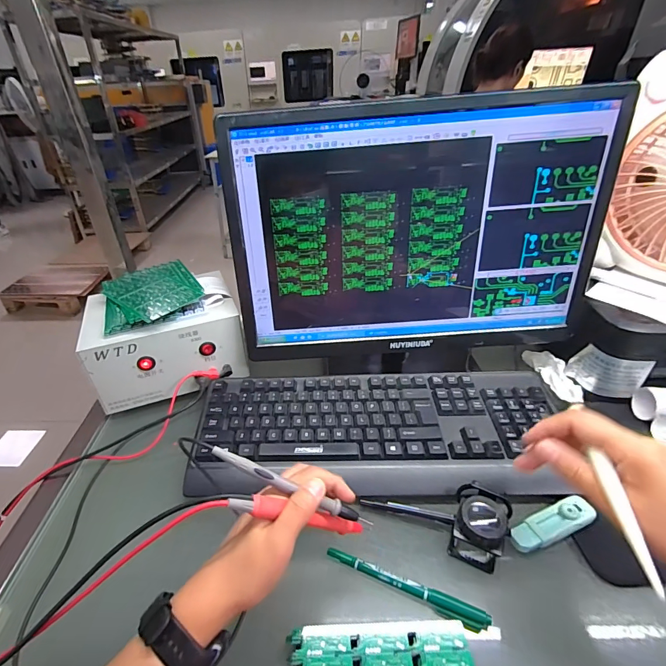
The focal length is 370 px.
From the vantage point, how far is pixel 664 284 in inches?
20.32

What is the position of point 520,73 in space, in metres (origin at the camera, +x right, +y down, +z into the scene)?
(0.732, -1.026, 1.536)

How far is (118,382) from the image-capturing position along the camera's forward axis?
1.528 ft

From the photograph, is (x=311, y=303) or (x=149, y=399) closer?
(x=149, y=399)

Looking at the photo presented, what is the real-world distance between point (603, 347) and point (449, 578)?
337 millimetres

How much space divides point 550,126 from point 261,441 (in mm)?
462

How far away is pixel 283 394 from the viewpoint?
0.48 metres

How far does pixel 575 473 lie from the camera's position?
0.29m

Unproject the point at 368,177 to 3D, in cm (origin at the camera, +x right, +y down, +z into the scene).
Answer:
(8.2, -37.9, 91.3)

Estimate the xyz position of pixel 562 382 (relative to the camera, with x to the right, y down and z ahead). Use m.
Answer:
(0.310, 0.066, 0.539)

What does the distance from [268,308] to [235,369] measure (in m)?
0.12

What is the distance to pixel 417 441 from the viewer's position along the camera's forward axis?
1.407 ft

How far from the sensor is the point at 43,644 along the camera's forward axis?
0.29 meters

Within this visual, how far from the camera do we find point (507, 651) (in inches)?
12.48

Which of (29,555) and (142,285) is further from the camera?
(142,285)

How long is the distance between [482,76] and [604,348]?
59.09 inches

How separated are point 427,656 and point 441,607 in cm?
4.6

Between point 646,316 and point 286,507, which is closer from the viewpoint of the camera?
point 286,507

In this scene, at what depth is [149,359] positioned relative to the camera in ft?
1.53

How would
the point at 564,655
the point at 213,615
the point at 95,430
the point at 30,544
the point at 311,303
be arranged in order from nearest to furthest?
the point at 213,615
the point at 564,655
the point at 30,544
the point at 95,430
the point at 311,303

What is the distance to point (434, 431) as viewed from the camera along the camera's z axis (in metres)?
0.44

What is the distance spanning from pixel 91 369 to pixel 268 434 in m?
0.24

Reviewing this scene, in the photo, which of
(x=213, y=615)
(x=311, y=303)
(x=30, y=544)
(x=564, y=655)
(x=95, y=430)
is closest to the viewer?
(x=213, y=615)
